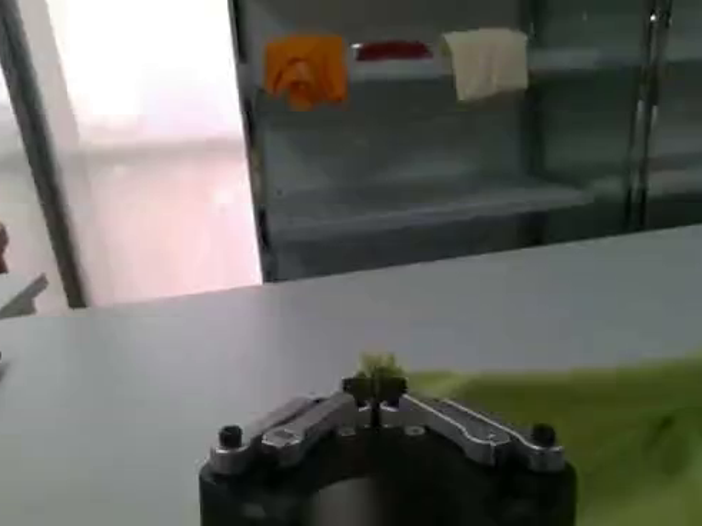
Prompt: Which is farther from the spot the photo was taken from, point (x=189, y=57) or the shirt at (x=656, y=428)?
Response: I think point (x=189, y=57).

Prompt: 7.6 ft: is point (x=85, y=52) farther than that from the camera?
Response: No

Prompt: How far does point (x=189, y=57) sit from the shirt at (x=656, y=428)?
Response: It's about 5.3 ft.

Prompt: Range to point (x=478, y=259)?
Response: That's 2.2 ft.

